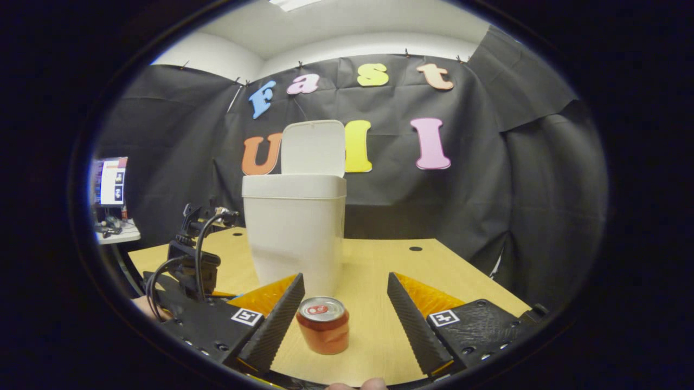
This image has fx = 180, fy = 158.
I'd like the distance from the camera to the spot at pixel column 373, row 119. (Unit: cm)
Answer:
78.0
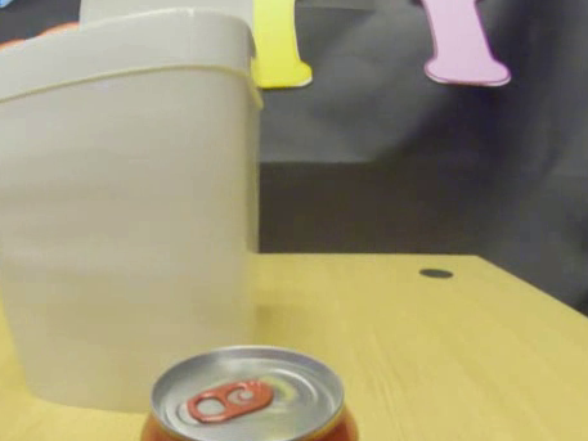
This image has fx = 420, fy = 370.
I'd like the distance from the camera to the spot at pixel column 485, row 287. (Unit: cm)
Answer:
54.8
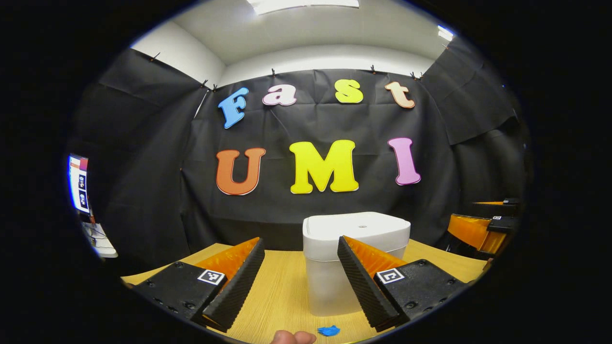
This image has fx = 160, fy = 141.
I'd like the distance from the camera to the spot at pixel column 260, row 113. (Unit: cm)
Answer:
83.8
